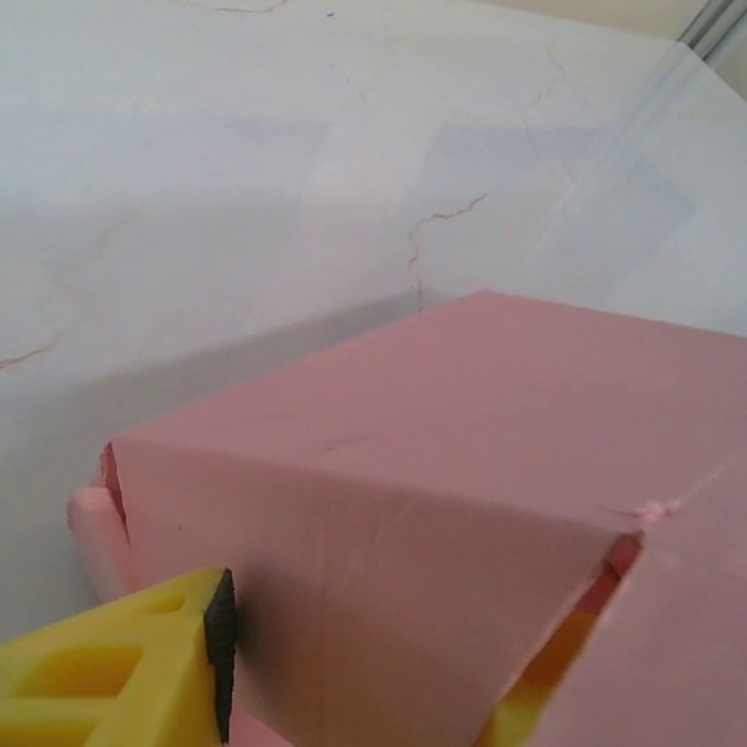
sideways and vertical correction to aim the gripper at the long pink slab at pixel (409,495)? Roughly is fine.
right 0 inches, then up 1 inch
